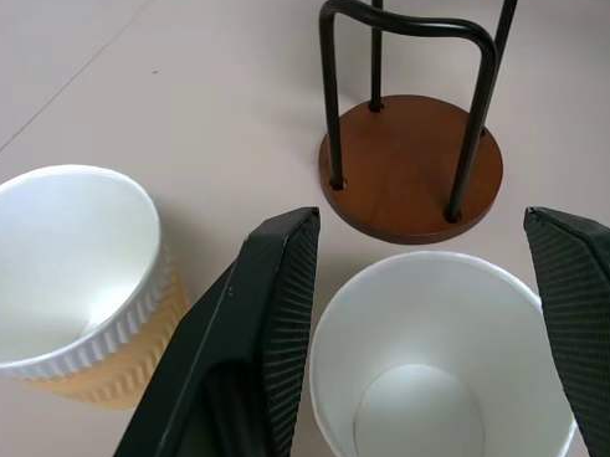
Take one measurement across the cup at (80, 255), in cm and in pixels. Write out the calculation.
Actual size ≈ 8.2 cm
Opposite edges: (80, 167), (80, 400)
Size in pixels = 400 - 167 = 233 px
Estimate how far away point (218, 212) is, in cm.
26.8
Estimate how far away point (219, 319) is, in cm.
6.5
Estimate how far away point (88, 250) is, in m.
0.20
